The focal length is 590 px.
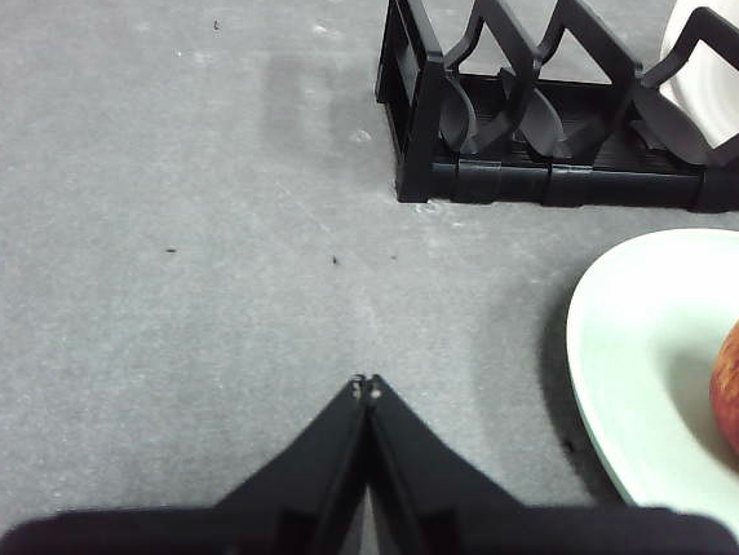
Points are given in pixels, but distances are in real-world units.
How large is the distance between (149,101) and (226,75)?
0.192ft

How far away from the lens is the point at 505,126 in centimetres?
30.8

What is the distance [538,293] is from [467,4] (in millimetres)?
368

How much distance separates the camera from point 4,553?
53 millimetres

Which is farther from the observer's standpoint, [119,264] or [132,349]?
[119,264]

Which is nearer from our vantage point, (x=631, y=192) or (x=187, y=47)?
(x=631, y=192)

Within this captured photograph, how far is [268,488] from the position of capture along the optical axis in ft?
0.273

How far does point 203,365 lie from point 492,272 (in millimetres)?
141

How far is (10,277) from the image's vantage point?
243 millimetres

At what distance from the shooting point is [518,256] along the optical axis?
29.3 centimetres

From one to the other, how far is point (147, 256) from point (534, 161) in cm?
20.9

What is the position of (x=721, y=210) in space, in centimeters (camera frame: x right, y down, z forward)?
(20.3, -3.9, 34.2)

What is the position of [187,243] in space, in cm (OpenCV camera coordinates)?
(-8.3, -1.5, 27.0)

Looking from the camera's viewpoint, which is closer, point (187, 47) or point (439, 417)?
point (439, 417)

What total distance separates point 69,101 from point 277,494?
0.330 m

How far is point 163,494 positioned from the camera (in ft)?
0.617

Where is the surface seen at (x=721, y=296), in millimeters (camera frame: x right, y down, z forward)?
(165, 9, 278)

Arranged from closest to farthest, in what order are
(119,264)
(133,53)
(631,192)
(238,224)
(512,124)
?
(119,264)
(238,224)
(512,124)
(631,192)
(133,53)

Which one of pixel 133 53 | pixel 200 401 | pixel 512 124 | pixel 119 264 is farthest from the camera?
pixel 133 53

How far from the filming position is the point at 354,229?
292 millimetres

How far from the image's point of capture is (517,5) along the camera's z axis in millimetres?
558

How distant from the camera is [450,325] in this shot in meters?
0.255

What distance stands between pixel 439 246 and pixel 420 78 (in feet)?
0.264
